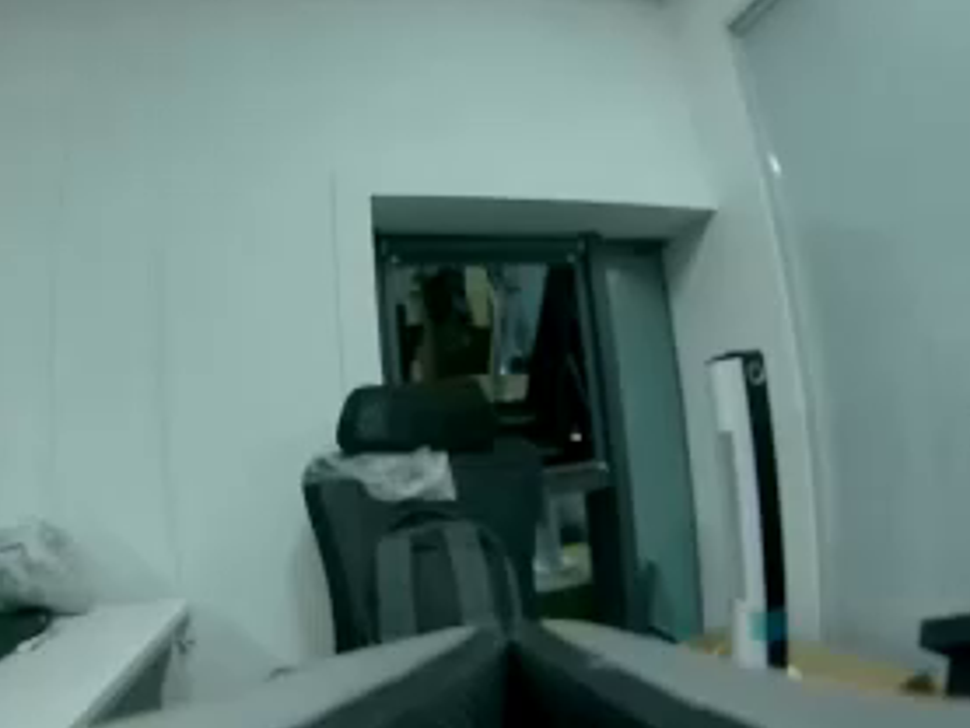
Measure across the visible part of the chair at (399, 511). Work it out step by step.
True size ~ 49.0 cm
Edges: (312, 524), (540, 490)
Size in the image = sqrt((540 - 312)**2 + (524 - 490)**2) = 231 px
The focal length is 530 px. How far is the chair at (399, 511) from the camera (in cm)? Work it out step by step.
Depth = focal length * true size / size in the image = 530 * 49.0 / 231 = 112.4 cm
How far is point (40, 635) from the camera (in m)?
0.799
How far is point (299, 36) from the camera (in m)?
1.382
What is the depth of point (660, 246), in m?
1.951
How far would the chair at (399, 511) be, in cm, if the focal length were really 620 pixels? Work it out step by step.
Depth = focal length * true size / size in the image = 620 * 49.0 / 231 = 131.5 cm
